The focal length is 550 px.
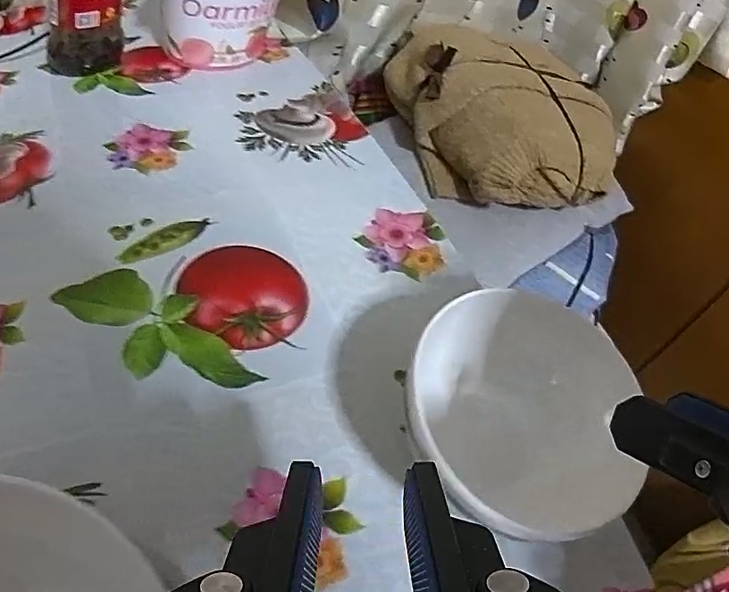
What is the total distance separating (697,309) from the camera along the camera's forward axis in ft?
2.674

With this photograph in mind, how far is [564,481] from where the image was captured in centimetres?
21.8

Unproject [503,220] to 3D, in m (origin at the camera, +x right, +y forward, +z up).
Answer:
(0.158, 0.613, 0.088)

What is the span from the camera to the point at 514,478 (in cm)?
23.3

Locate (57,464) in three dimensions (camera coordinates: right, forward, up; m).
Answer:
(-0.127, 0.194, -0.068)

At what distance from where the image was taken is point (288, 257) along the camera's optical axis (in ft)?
0.980

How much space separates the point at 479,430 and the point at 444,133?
408mm

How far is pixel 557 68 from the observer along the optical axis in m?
0.650

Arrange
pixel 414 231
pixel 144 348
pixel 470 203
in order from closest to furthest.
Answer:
pixel 144 348
pixel 414 231
pixel 470 203

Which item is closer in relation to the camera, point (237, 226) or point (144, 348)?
point (144, 348)

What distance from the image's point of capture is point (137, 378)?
9.06 inches

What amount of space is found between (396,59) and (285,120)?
0.993ft

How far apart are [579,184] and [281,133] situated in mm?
361

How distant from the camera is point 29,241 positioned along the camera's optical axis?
260mm

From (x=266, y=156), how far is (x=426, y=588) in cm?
31.2

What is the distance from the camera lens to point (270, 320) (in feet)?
0.881

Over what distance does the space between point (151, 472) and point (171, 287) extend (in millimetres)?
98

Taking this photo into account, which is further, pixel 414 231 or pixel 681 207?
pixel 681 207

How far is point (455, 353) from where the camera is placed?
0.231m

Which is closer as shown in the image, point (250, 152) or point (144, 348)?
point (144, 348)

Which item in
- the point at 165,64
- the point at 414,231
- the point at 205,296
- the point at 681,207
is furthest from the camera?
the point at 681,207

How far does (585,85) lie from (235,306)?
0.599m

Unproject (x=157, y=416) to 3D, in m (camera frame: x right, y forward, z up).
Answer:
(-0.090, 0.222, -0.051)
